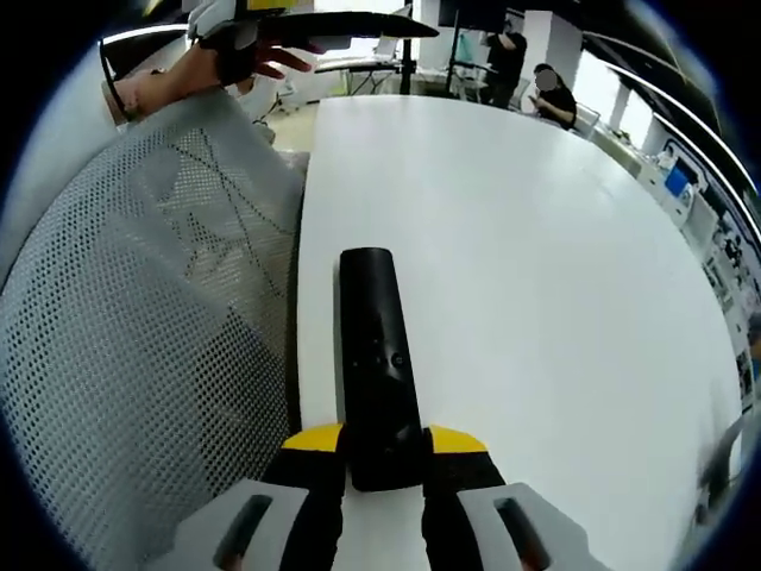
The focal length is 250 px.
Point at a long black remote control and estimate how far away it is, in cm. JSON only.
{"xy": [382, 431], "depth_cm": 10.5}
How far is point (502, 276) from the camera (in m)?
0.182
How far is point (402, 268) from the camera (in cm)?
18.3
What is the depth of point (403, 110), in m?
0.444
